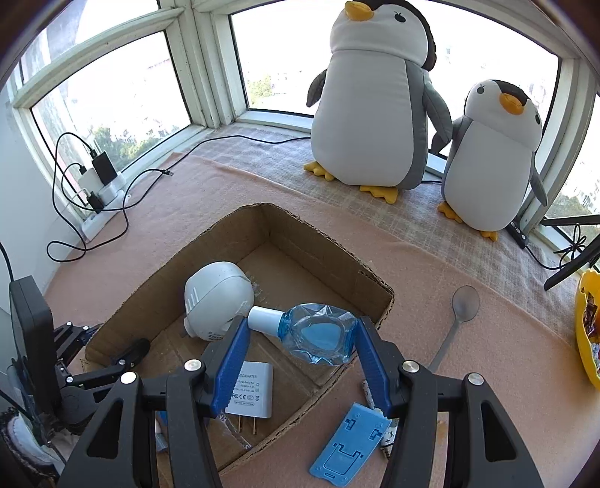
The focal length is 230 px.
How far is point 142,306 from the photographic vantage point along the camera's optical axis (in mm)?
186

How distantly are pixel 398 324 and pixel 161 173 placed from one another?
514 millimetres

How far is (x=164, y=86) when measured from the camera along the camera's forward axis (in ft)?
1.219

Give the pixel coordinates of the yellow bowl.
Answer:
[587, 330]

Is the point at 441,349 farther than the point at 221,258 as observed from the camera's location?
No

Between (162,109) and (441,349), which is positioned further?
(162,109)

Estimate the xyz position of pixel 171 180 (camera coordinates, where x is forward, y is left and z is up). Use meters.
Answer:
(0.388, 0.255, 0.159)

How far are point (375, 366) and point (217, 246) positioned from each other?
0.191 m

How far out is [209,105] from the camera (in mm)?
455

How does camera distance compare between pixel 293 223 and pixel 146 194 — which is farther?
pixel 146 194

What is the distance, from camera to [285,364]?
0.189 meters

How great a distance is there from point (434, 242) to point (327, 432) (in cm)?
24.4

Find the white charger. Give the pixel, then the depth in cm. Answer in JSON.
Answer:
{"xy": [249, 390], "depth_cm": 15.7}

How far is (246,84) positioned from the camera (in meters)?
0.444

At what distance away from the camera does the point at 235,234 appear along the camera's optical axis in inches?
9.18

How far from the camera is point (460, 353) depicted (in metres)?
0.177

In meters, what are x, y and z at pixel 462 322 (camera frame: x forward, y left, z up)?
(0.194, -0.169, -0.064)

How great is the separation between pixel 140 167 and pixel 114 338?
42.9cm

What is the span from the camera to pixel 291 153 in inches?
15.42

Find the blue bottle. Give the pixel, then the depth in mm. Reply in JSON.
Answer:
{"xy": [315, 332], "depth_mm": 105}

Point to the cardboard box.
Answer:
(334,240)
